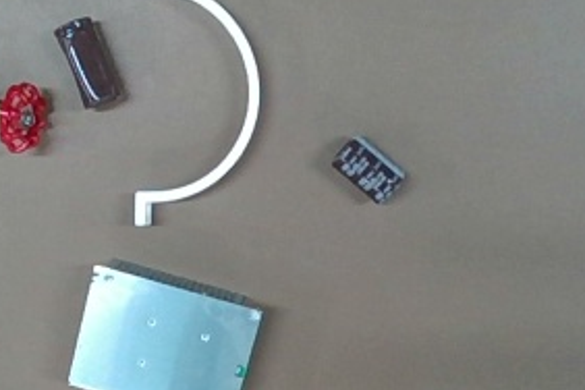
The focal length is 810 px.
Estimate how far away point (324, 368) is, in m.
0.639
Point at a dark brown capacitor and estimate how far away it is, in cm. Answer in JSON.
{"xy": [86, 63], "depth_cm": 58.6}
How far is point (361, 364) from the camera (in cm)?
63.6
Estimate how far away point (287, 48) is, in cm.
59.4
